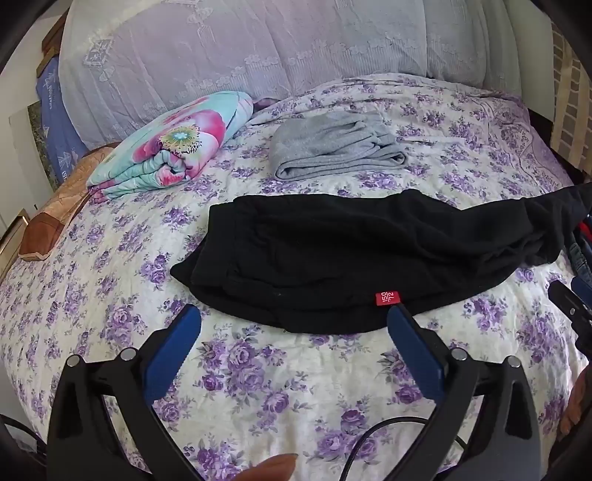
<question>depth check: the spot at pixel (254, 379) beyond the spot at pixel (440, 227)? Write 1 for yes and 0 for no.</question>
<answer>0</answer>
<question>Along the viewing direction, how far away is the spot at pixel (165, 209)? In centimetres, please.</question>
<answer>34.2 cm.</answer>
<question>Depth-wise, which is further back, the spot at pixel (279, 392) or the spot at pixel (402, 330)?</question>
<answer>The spot at pixel (279, 392).</answer>
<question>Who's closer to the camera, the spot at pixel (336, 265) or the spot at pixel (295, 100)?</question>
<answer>The spot at pixel (336, 265).</answer>
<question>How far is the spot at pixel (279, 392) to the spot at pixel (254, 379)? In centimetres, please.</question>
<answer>2.4 cm.</answer>
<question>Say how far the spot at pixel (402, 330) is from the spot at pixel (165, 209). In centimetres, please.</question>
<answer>38.0 cm.</answer>
